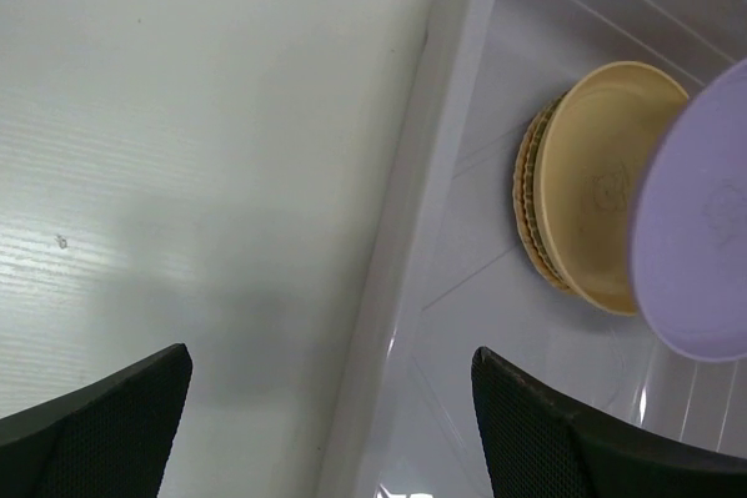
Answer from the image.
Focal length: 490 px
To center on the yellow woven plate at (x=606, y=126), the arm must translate right.
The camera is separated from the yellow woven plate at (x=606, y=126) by 405 millimeters.
